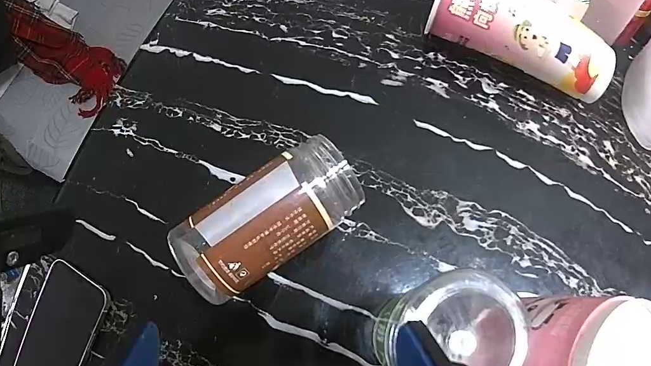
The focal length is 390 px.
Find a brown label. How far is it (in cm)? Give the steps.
Location: (295, 222)
Edges: (211, 279), (320, 204)
Size in the image = sqrt((320 - 211)**2 + (279 - 204)**2) = 132 px
Actual size ~ 8.1 cm
Distance = focal length * actual size / size in the image = 390 * 8.1 / 132 = 23.9 cm
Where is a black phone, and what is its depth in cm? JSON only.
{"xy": [37, 362], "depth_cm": 29.4}
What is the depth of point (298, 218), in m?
0.236
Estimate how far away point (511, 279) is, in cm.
25.3
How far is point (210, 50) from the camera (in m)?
0.354
